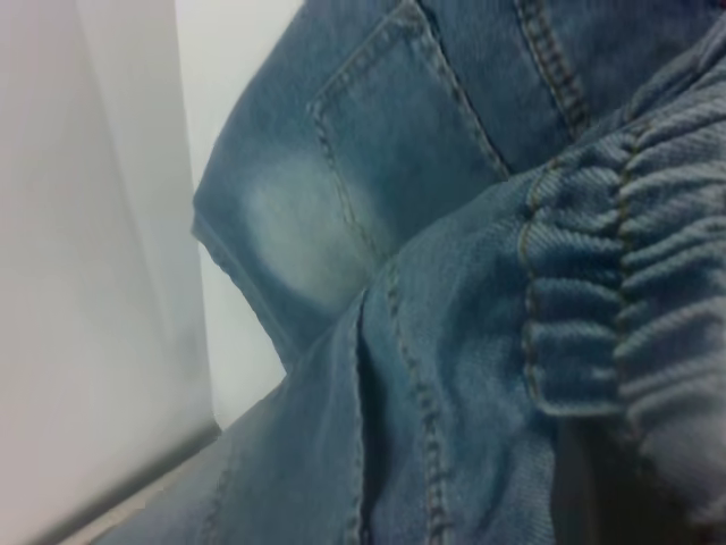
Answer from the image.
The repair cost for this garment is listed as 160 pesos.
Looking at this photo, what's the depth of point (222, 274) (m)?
Roughly 0.622 m.

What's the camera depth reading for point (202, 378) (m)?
0.968 m or so.

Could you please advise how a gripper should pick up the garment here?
Pinch a thick part such as the waistband firmly and lift slowly so the fabric doesn't slip.

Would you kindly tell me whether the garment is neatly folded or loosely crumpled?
Loosely crumpled

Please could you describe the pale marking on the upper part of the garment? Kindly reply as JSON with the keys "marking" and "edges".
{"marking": "faded whitish patch", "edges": "soft and blurred"}

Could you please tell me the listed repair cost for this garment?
160 pesos

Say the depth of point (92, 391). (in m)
Somewhere near 0.795 m.

